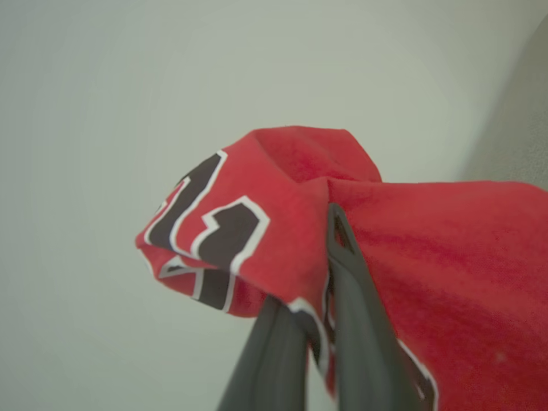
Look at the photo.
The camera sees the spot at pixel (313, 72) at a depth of 41.3 cm.
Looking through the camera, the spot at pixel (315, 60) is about 41.2 cm away.
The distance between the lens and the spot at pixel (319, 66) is 41.3 cm.
